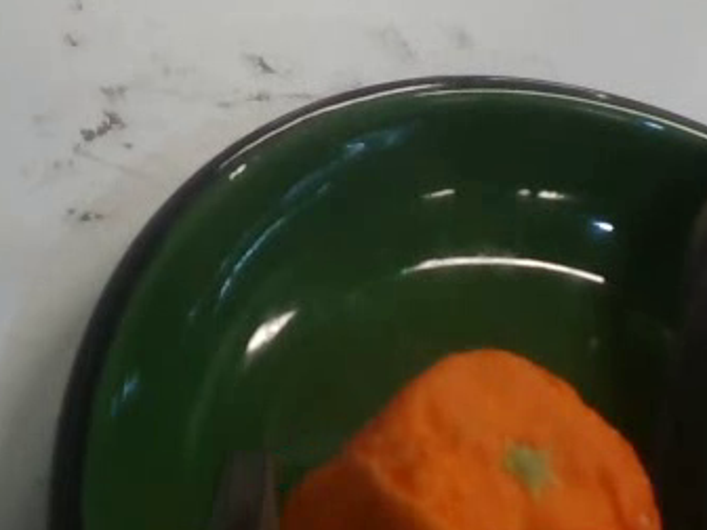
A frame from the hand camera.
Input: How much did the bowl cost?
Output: The photo can't show what the bowl cost, so I can't tell.
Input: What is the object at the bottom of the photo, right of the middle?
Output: It looks like an orange citrus fruit, such as a mandarin.
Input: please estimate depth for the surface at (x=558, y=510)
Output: 20.5 cm
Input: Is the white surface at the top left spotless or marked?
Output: It is marked, with dark specks and smudges on it.
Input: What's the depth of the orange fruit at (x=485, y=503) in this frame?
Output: 20.2 cm
